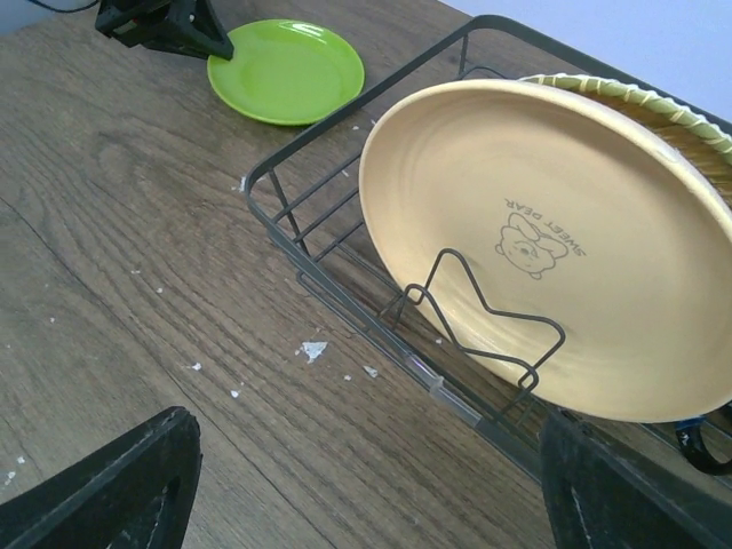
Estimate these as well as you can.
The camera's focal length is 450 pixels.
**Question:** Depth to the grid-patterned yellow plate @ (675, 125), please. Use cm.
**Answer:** ~20.7 centimeters

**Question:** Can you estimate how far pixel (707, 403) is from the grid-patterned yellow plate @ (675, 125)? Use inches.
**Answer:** ~5.0 inches

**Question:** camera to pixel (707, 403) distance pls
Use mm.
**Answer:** ~184 millimeters

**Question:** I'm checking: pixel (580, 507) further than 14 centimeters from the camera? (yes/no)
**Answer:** no

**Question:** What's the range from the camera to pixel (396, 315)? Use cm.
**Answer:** ~32.3 centimeters

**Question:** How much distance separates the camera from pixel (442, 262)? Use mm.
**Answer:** ~271 millimeters

